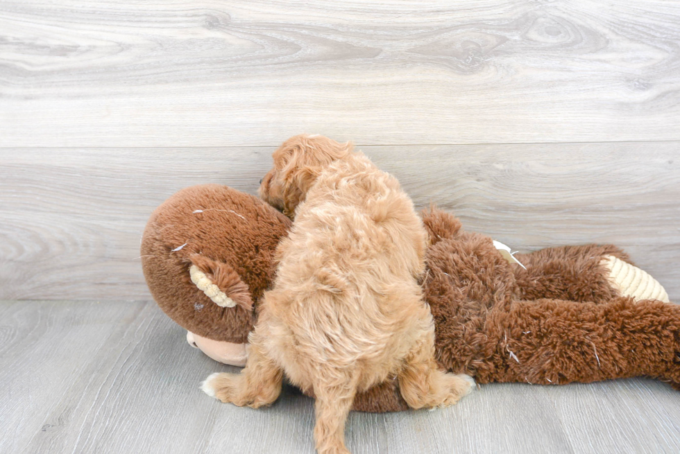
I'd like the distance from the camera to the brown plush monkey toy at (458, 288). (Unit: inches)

29.3 inches.

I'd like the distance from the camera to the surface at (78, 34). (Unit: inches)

31.8 inches.

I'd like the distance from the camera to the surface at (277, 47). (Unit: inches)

31.2 inches.

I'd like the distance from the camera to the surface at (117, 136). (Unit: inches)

33.1 inches.

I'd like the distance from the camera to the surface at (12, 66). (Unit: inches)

32.5 inches.

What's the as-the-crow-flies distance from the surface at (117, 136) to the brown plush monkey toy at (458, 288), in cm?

51.8 centimeters.

